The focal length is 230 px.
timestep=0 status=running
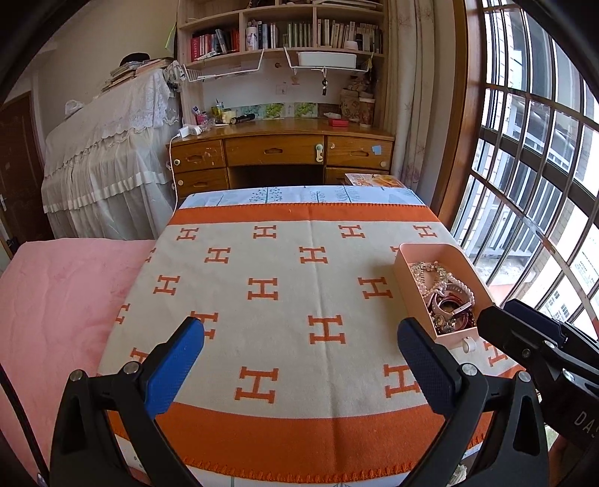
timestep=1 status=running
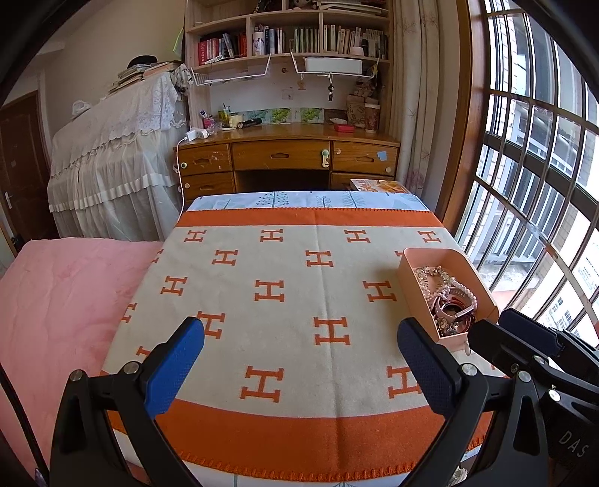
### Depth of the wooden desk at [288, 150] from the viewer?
Around 1035 mm.

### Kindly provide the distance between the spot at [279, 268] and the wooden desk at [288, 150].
Around 832 mm.

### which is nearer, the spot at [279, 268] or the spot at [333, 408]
The spot at [333, 408].

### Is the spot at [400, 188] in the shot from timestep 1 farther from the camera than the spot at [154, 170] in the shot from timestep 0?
No.

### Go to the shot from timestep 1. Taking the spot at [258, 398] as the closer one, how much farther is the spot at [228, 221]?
Around 294 mm.

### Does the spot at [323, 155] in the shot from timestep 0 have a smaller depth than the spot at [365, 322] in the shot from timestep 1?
No.

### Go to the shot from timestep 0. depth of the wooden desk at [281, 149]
Around 1030 mm.

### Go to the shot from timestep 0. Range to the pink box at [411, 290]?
Around 296 mm.

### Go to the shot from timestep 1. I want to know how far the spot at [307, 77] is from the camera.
Around 1188 mm.

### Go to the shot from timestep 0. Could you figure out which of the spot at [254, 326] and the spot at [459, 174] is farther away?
The spot at [459, 174].

